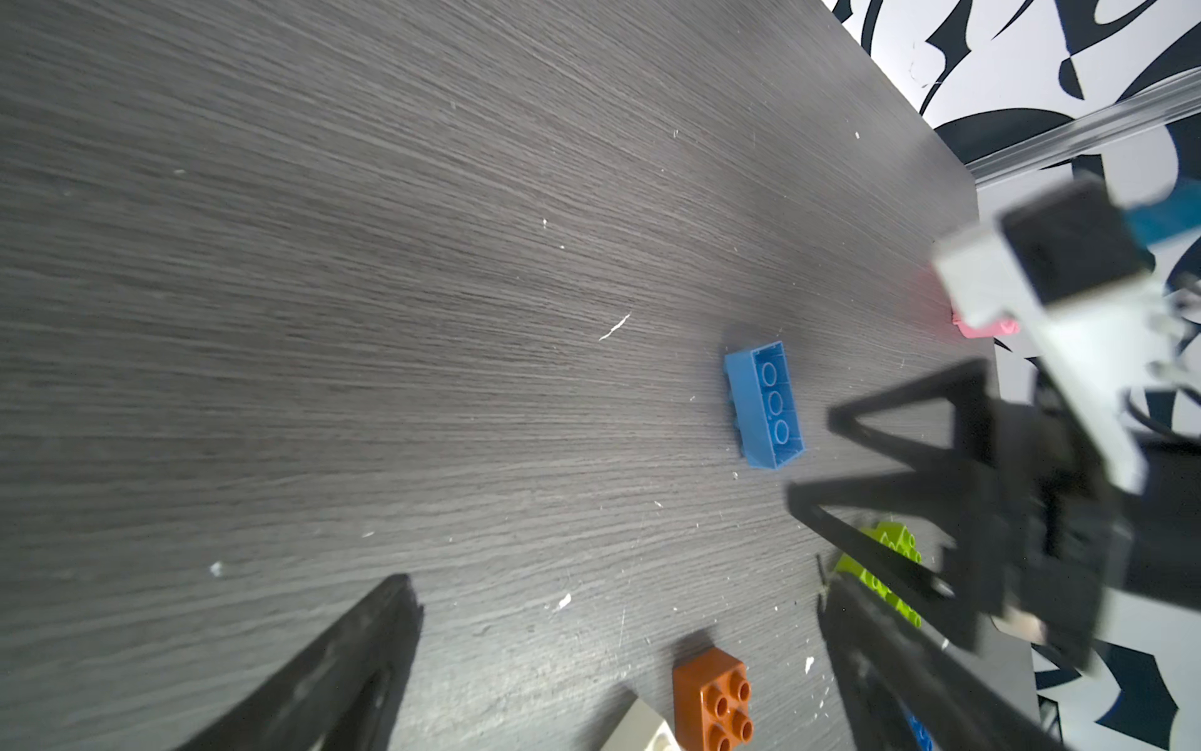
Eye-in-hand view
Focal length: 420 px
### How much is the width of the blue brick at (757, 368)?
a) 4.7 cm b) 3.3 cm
b) 3.3 cm

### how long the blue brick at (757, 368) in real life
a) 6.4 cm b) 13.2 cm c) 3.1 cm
a) 6.4 cm

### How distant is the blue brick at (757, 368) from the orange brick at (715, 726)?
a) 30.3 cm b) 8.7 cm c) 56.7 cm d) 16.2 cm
d) 16.2 cm

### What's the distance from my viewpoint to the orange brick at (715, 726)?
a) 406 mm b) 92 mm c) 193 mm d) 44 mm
c) 193 mm

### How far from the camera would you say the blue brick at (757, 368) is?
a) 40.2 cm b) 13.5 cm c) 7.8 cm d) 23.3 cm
d) 23.3 cm

